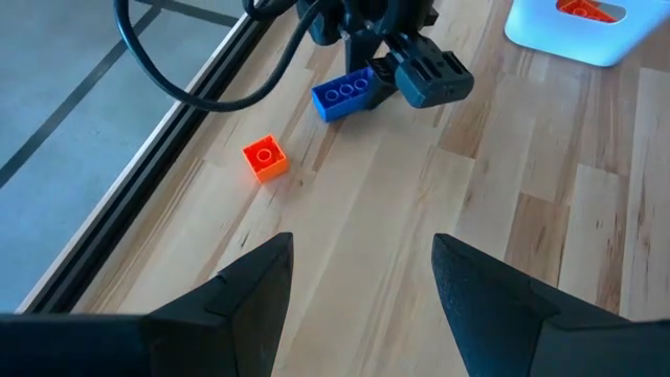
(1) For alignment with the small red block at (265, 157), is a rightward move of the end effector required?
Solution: No.
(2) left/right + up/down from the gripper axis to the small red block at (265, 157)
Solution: 7.8 centimeters left and 2.3 centimeters down.
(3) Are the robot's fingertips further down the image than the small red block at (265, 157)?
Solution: Yes.
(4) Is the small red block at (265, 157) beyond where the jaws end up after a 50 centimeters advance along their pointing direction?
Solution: No.
